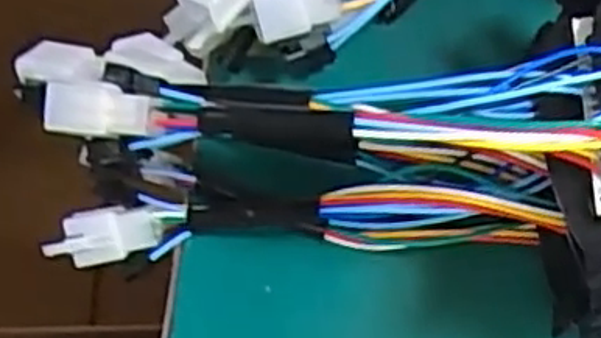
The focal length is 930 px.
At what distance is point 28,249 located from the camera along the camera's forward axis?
1.19 m

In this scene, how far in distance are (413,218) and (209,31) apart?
0.324 feet

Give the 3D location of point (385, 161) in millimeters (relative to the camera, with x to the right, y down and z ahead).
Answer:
(29, -3, 322)

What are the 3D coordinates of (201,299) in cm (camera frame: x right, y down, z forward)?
(-3.4, 4.6, 32.7)

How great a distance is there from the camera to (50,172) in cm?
115.3

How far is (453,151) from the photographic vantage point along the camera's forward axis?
30.7 centimetres

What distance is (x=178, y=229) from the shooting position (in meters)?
0.33

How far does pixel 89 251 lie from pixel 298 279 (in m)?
0.07

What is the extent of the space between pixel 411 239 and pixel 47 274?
930 mm

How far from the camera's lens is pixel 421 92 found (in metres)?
0.28

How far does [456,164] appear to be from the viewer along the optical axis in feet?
1.00

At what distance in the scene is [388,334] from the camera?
314 mm

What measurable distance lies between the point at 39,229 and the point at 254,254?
2.960 ft

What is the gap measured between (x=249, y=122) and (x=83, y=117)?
4.9 centimetres

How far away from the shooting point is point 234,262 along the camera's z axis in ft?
1.10

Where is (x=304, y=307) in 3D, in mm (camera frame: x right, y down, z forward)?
(1, 48, 322)

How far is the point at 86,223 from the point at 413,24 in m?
0.15

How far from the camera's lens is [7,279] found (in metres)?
1.20
